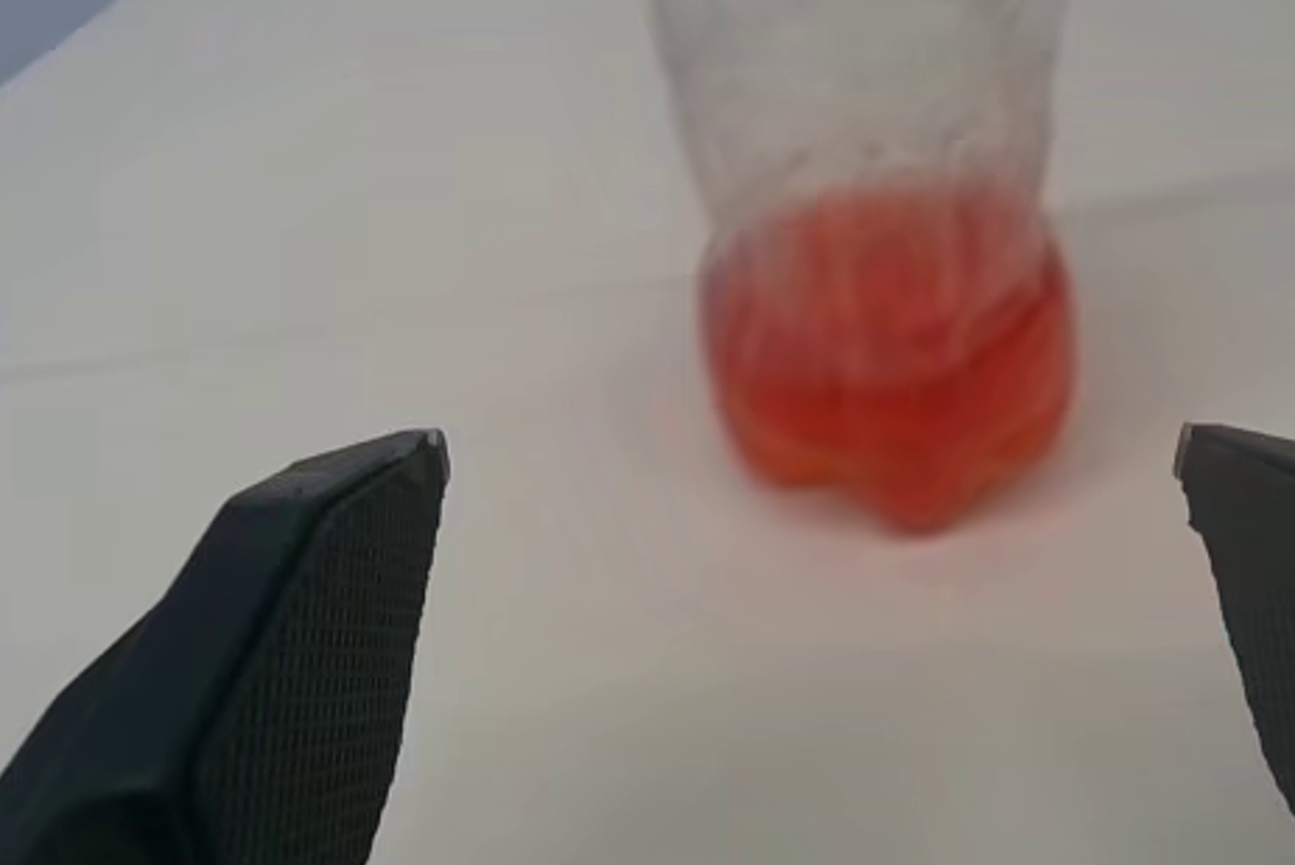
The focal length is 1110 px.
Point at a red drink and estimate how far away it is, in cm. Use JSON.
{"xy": [854, 370], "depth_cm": 17.5}
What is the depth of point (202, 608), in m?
0.065
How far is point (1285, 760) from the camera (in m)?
0.084
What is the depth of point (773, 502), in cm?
19.9
